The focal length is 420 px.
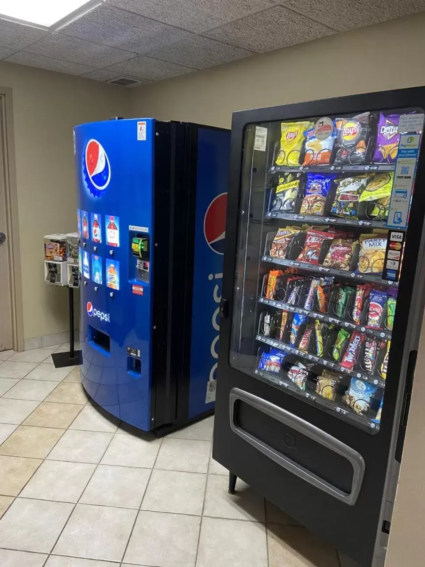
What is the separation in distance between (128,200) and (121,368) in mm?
1074

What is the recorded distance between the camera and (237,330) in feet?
6.99

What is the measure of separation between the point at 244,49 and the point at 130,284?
5.60 feet

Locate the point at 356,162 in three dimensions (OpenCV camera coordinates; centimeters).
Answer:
(58, -49, 169)

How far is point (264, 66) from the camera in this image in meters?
2.86

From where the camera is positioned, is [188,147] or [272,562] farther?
[188,147]

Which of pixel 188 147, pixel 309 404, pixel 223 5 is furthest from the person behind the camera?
pixel 188 147

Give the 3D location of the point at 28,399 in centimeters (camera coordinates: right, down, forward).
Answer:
(-136, 86, 310)

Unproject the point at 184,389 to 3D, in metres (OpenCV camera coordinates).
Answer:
(-0.18, 0.69, 2.75)

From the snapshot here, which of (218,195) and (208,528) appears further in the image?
(218,195)

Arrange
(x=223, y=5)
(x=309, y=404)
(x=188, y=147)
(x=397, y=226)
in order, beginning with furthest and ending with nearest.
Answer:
(x=188, y=147)
(x=223, y=5)
(x=309, y=404)
(x=397, y=226)

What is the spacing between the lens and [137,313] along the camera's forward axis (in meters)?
2.55

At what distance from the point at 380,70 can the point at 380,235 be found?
3.79 ft

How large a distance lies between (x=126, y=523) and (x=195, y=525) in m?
0.33

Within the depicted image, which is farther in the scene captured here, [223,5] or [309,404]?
[223,5]

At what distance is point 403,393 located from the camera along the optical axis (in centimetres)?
143

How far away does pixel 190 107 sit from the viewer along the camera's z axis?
11.4ft

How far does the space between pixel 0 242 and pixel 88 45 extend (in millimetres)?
1866

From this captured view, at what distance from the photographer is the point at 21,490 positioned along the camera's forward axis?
2.20 meters

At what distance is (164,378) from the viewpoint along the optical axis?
2.64 metres

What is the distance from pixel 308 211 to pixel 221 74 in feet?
5.99

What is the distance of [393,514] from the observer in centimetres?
102

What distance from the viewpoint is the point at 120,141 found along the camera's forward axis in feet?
8.00
